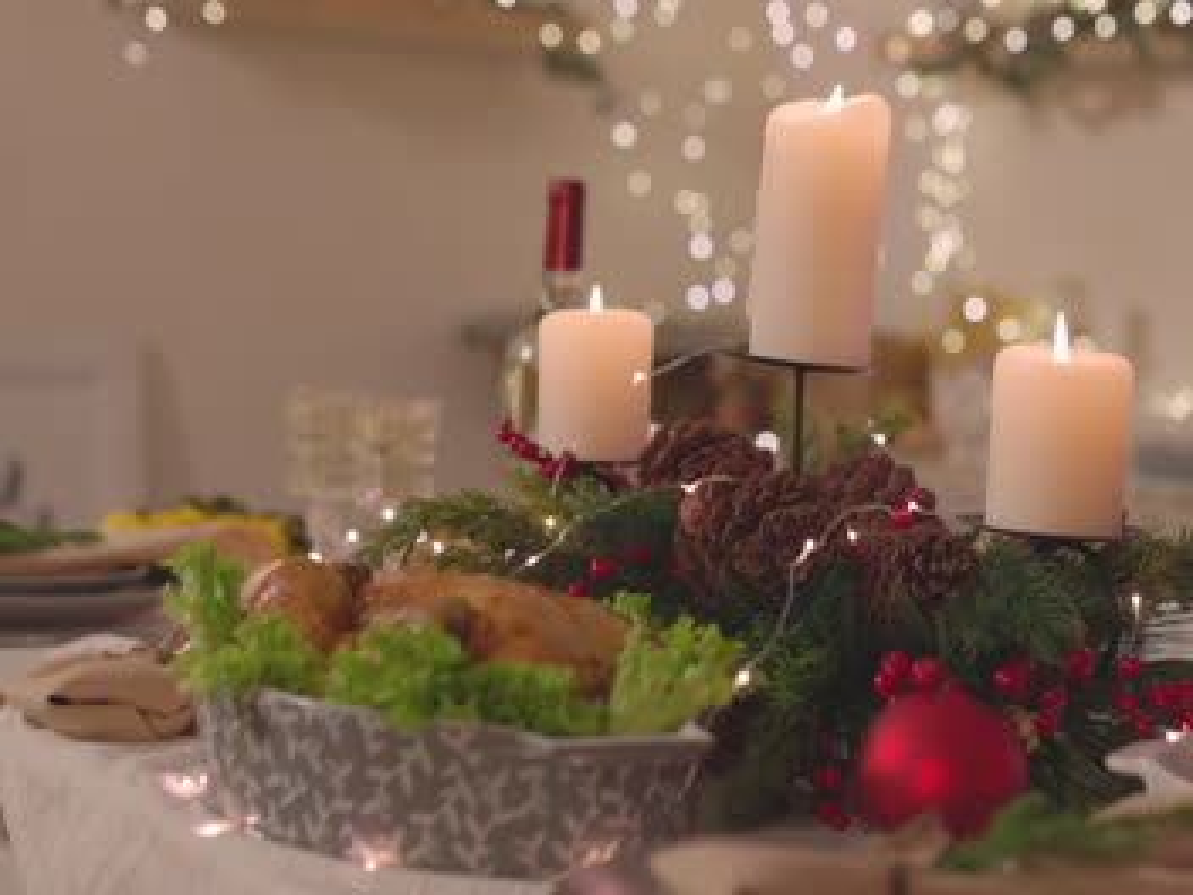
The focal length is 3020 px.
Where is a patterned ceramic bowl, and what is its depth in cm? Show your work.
Pixel: (445, 788)
Edge pixels: (208, 767), (682, 808)
Apparent span = sqrt((682 - 208)^2 + (808 - 767)^2) = 476 px
True span ≈ 21.6 cm
Depth = focal length * true span / apparent span = 3020 * 21.6 / 476 = 137.0 cm
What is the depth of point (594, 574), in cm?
164.2
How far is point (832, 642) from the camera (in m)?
1.54
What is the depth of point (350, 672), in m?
1.36
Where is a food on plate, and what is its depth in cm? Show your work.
Pixel: (445, 649)
Edge pixels: (167, 608), (730, 683)
Apparent span = sqrt((730 - 167)^2 + (683 - 608)^2) = 568 px
True span ≈ 26.5 cm
Depth = focal length * true span / apparent span = 3020 * 26.5 / 568 = 140.9 cm
